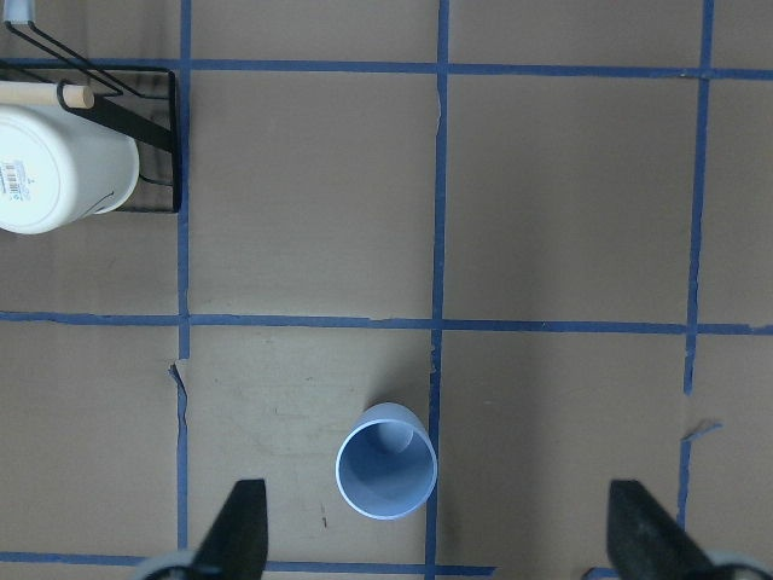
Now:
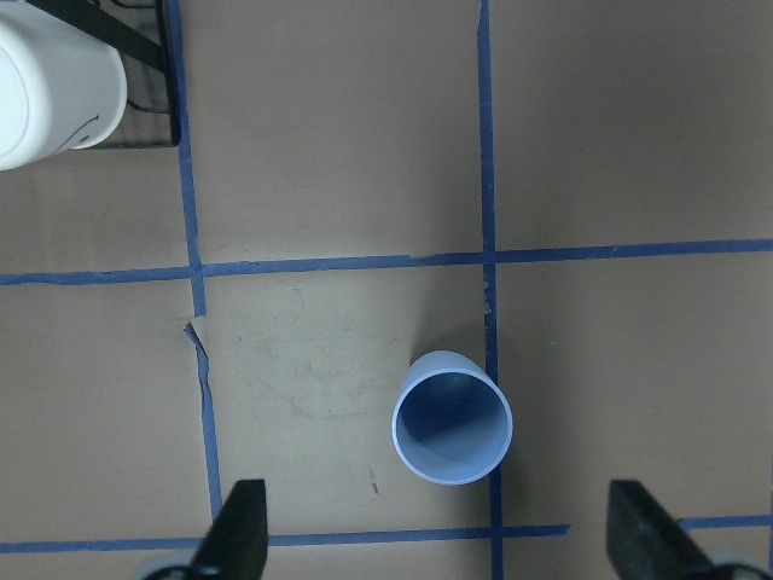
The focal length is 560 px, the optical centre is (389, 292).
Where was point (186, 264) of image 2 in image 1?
[176, 312]
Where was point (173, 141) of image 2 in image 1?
[174, 209]
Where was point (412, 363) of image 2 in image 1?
[364, 412]
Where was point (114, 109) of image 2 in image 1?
[127, 186]
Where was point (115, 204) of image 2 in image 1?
[119, 258]
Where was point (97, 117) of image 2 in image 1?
[112, 193]
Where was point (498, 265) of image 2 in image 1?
[443, 331]
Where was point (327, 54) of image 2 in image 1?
[310, 147]
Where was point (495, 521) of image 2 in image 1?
[429, 559]
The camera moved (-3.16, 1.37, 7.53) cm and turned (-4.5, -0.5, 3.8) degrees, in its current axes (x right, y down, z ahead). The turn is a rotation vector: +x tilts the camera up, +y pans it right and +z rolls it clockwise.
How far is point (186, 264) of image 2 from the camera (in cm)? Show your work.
Same point in image 1: (176, 312)
Lens distortion: small
Corrected for the turn = (176, 312) rotated by (4.5, 0.5, -3.8) degrees = (182, 282)
Disparity in y = 282 - 264 = 18 px
Pixels from centre = 282 - 292 = -10 px
Depth = (focal length * move down - pixels from centre * move ahead) / disparity = (560 * 1.37 - (-10) * 7.53) / 18 = (767.2 - (-75.3)) / 18 = 842.5 / 18 = 46.8 cm
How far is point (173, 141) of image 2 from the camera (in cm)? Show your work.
Same point in image 1: (174, 209)
Lens distortion: small
Corrected for the turn = (174, 209) rotated by (4.5, 0.5, -3.8) degrees = (170, 178)
Disparity in y = 178 - 141 = 37 px
Pixels from centre = 178 - 292 = -114 px
Depth = (focal length * move down - pixels from centre * move ahead) / disparity = (560 * 1.37 - (-114) * 7.53) / 37 = (767.2 - (-858.42)) / 37 = 1625.62 / 37 = 43.9 cm
